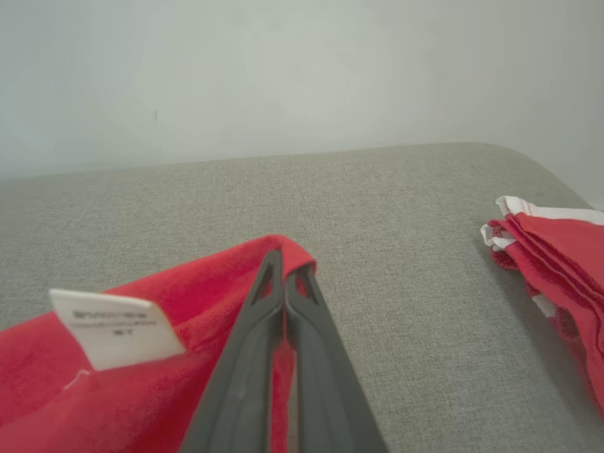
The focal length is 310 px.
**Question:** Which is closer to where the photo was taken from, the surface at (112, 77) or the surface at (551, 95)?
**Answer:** The surface at (112, 77)

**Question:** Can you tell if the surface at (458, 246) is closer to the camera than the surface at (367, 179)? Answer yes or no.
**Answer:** Yes

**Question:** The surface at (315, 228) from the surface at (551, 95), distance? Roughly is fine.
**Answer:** Around 0.51 m

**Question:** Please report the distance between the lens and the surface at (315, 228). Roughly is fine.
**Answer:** Around 0.26 m

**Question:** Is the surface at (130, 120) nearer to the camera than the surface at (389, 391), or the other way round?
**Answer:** The surface at (389, 391)

